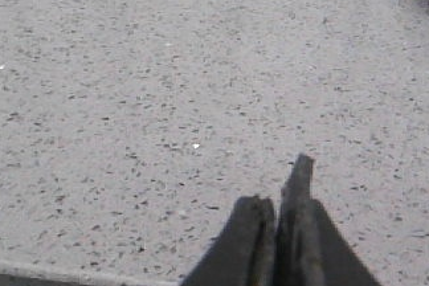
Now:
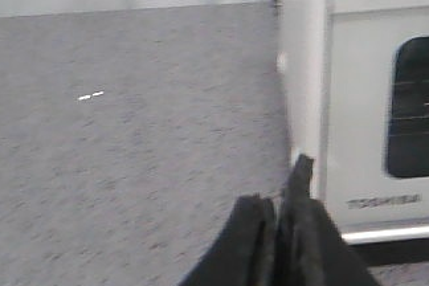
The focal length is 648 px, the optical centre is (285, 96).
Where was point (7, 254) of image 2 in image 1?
out of view
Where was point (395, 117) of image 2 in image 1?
out of view
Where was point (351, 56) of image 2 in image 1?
out of view
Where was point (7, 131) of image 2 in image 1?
out of view
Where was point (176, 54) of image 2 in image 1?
out of view
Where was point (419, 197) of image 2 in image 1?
out of view
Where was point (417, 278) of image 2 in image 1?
out of view
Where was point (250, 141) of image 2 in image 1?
out of view
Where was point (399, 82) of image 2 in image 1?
out of view
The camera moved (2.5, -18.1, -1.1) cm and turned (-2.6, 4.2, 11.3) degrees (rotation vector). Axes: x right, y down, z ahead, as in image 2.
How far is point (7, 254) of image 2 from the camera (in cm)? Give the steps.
In image 1: out of view, so can't triangulate
Estimated depth ≈ 41.0 cm
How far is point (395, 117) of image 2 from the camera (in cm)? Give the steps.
In image 1: out of view, so can't triangulate
Estimated depth ≈ 33.8 cm
